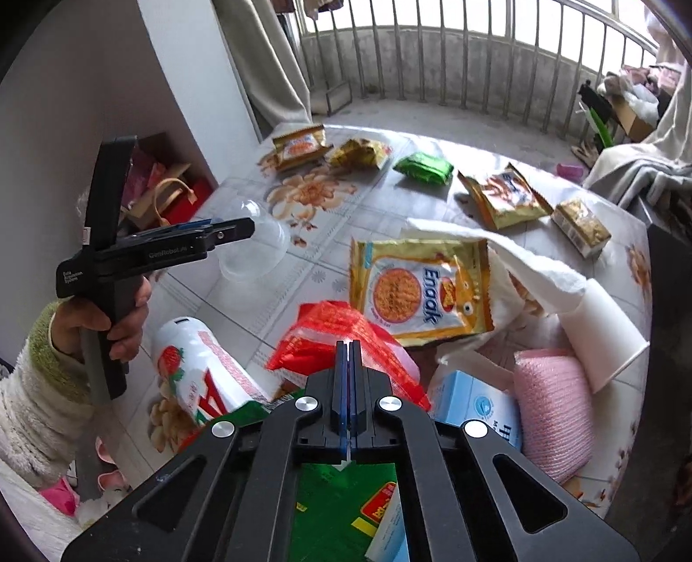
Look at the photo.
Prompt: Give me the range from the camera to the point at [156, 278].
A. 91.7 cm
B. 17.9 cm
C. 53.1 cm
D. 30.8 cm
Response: D.

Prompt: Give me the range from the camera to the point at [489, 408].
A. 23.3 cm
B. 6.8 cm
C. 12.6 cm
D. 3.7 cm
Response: C.

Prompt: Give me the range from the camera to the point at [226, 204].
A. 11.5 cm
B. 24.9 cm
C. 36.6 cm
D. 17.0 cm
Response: C.

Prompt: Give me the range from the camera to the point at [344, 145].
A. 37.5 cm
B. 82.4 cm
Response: A.

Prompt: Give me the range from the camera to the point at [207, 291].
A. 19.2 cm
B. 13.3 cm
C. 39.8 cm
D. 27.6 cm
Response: D.

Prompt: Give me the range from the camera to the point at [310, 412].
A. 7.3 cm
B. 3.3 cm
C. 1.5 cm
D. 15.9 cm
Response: A.

